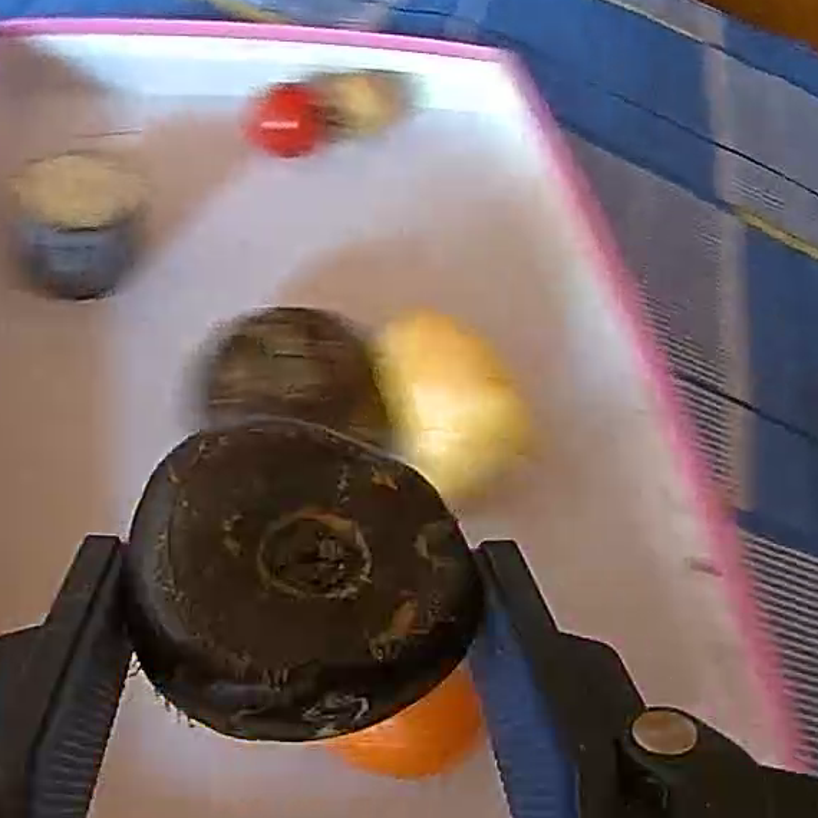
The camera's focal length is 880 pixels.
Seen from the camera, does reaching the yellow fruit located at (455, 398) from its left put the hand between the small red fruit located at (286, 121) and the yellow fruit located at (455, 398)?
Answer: yes
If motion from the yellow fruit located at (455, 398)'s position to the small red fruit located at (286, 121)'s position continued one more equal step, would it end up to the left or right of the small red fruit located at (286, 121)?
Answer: left
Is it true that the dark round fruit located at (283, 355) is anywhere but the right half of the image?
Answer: yes
